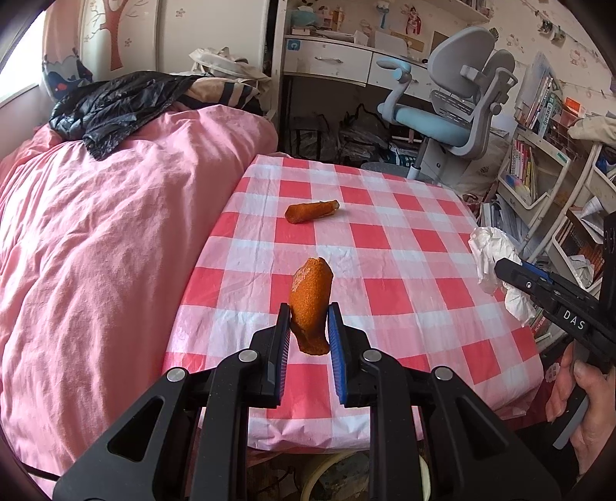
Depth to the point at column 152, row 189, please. 27.9 centimetres
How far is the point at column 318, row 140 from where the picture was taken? 134.6 centimetres
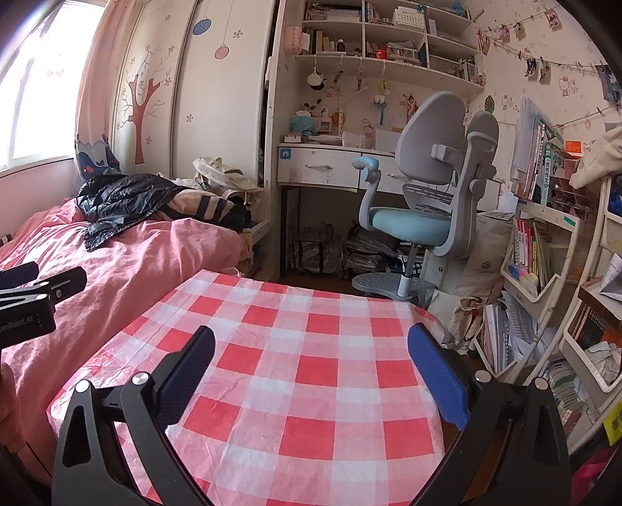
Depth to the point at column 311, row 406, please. 25.1 centimetres
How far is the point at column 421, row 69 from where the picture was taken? 98.8 centimetres
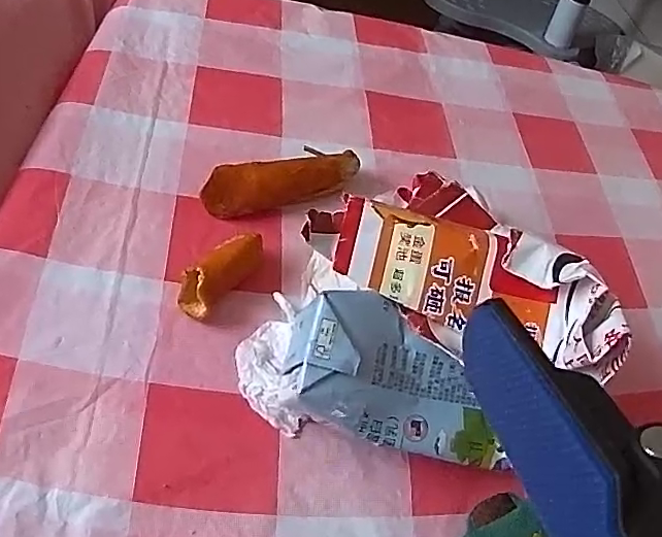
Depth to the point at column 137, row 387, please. 25.7 centimetres
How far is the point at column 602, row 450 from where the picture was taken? 8.1 centimetres
